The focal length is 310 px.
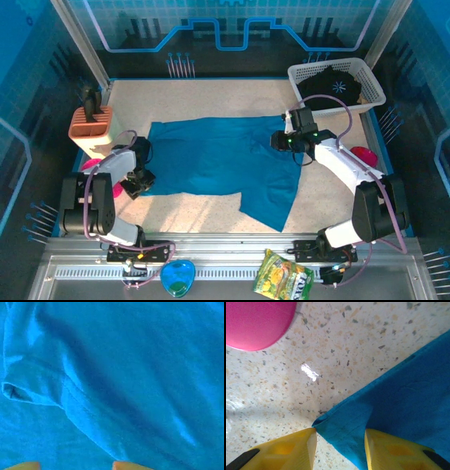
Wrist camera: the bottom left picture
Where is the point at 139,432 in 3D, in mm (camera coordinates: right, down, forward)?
(16, 28, 196)

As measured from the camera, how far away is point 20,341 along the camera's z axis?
213 mm

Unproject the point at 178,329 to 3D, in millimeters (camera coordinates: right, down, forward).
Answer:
(39, -34, 194)

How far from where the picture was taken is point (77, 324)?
0.676 feet

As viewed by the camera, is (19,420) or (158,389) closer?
(158,389)

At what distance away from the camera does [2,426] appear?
0.22 metres

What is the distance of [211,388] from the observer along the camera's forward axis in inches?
7.43

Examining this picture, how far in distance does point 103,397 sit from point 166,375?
0.134 feet

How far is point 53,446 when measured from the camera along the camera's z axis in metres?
0.21

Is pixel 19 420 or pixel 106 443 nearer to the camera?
pixel 106 443

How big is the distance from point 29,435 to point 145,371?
0.09 meters

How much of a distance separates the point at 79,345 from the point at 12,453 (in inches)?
3.51

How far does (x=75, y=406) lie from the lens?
20.1 centimetres

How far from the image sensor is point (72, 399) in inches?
7.95

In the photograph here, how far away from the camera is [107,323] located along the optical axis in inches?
7.99

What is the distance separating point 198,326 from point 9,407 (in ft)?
0.45

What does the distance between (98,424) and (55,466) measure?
4.2cm

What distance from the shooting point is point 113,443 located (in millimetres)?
197

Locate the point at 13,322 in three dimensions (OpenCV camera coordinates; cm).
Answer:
(-7.0, -4.5, 21.5)
